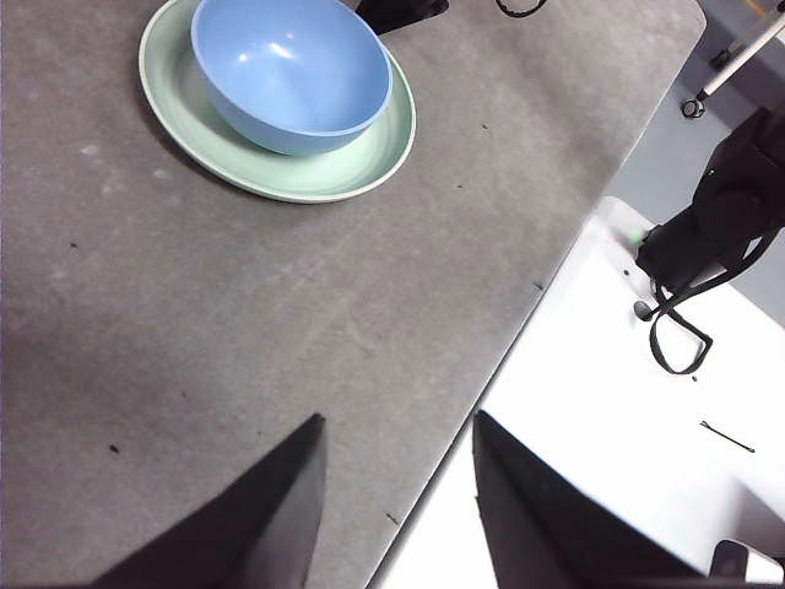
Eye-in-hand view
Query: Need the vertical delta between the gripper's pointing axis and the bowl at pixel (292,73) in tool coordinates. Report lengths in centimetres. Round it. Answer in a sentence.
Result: Move 8 centimetres up.
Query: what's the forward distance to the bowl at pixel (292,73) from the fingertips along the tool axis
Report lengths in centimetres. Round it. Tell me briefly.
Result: Roughly 37 centimetres.
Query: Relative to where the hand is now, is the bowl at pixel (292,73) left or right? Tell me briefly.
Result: Going by the photo, left.
